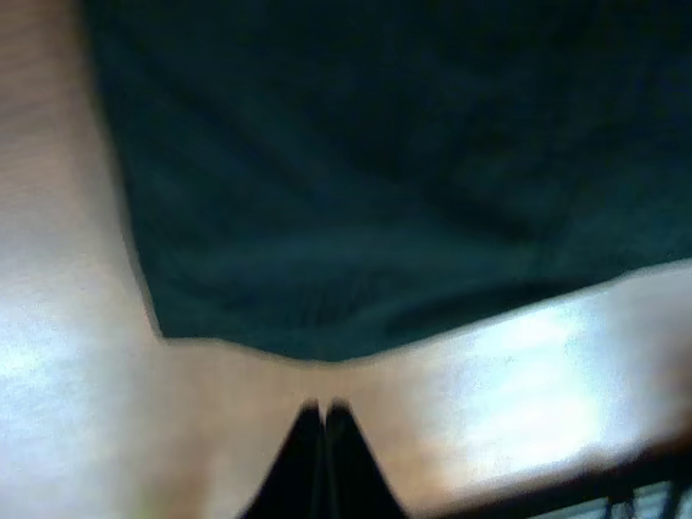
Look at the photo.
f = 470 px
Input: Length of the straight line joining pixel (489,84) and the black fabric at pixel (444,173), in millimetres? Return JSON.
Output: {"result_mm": 42}
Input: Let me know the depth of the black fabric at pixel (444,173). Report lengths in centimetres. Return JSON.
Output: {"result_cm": 21.8}
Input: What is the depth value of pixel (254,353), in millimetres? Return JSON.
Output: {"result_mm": 251}
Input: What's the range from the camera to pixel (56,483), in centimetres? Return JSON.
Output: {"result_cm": 27.7}
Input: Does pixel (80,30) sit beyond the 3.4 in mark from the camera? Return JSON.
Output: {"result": true}
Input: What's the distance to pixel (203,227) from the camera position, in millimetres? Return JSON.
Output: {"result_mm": 211}
